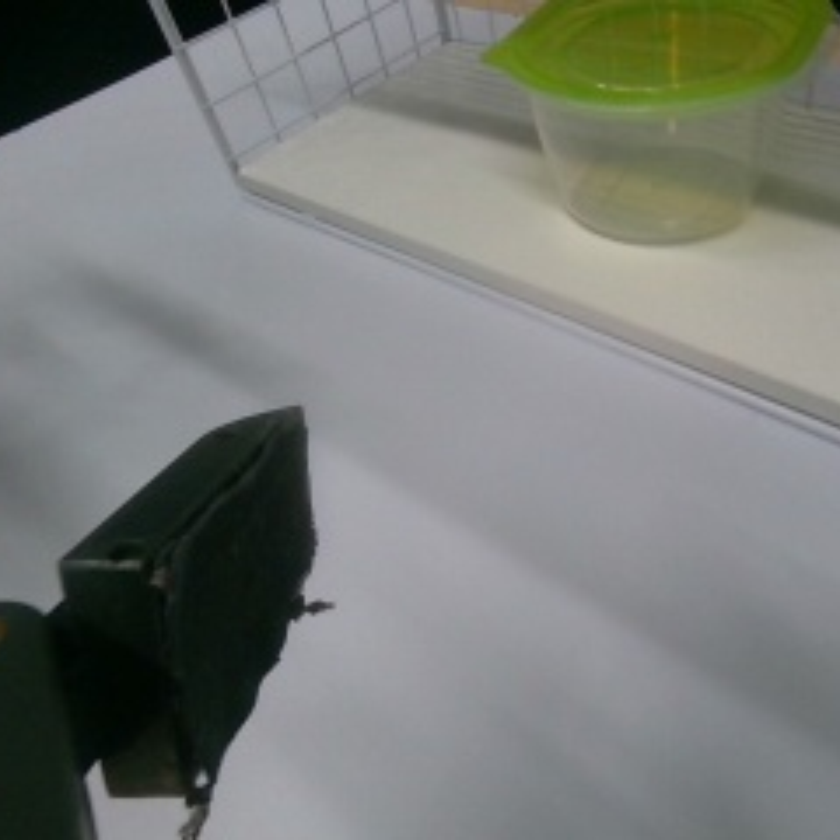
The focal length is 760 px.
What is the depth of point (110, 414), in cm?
27.4
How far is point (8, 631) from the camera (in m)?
0.061
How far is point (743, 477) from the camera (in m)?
0.218
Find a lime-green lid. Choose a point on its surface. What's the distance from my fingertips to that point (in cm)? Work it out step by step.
Where the fingertips would meet: at (583, 463), depth ≈ 11.2 cm
Lime-green lid: at (631, 54), depth ≈ 24.3 cm
Forward = object depth - fingertip depth = 24.3 - 11.2 = 13.1 cm
Right of the fingertips ≈ 2.6 cm
Down from the fingertips ≈ -12.3 cm
Total distance = √(forward² + right² + down²) = √(13.1² + 2.6² + (-12.3)²) = 18.2 cm
